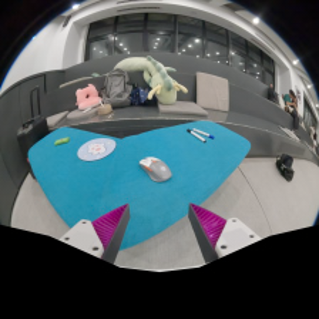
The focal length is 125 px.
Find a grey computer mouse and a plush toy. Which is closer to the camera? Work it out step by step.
Grey computer mouse: pixel (154, 168), depth ~ 39.5 cm
Plush toy: pixel (160, 79), depth ~ 100.9 cm
Depths: 39.5 < 100.9
Answer: grey computer mouse
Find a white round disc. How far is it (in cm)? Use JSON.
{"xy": [96, 148], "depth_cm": 53.8}
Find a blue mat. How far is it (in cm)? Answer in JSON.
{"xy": [129, 178], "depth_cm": 39.9}
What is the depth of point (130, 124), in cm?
93.4
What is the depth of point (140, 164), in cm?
43.6
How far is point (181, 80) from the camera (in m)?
1.26
